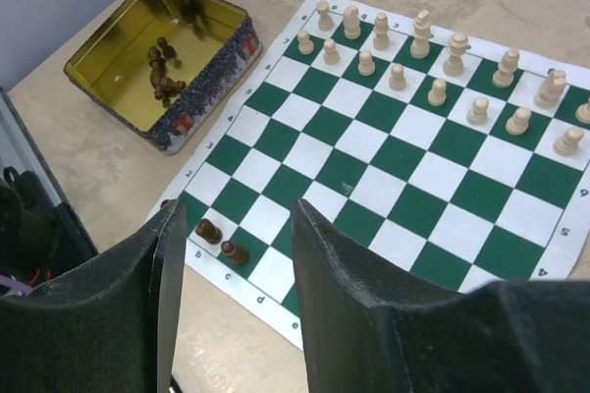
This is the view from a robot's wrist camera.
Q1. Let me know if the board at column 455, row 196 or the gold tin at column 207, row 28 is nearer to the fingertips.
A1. board

